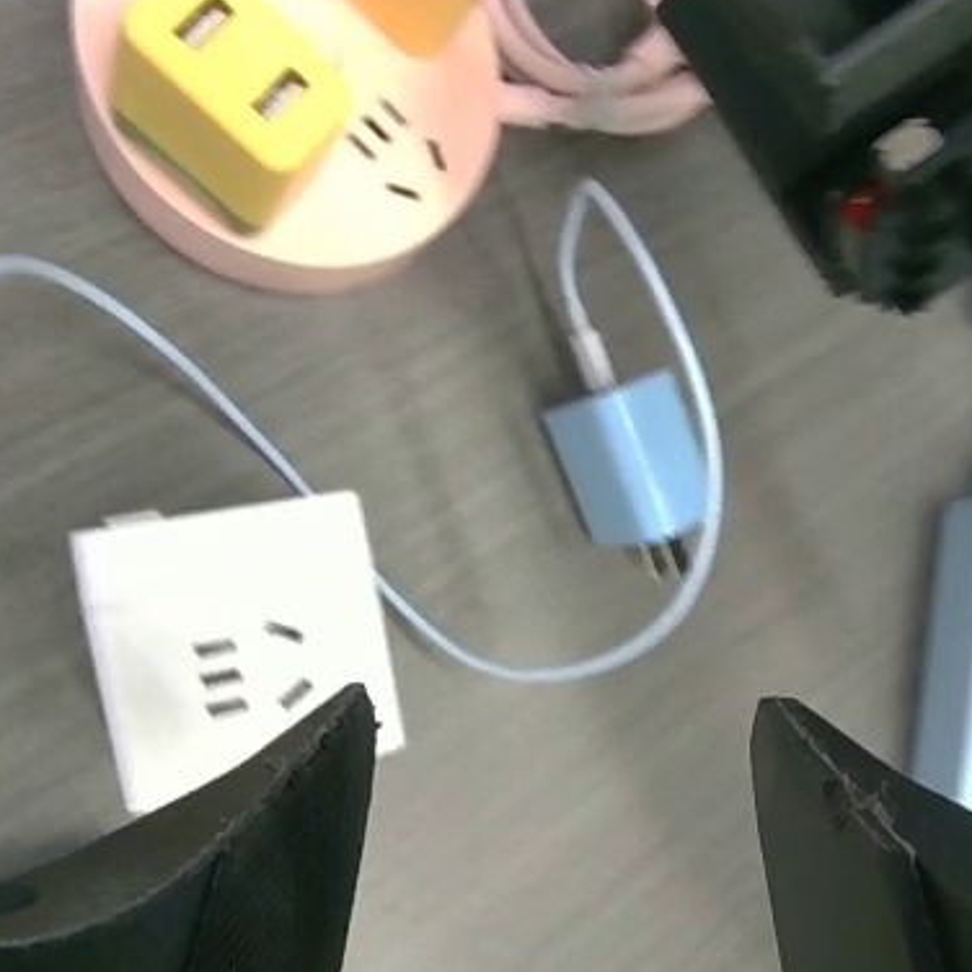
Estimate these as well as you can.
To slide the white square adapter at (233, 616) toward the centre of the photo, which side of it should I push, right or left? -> left
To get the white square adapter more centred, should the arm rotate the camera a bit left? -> yes
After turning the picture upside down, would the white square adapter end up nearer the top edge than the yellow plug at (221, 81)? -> yes
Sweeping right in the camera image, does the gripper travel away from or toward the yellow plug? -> away from
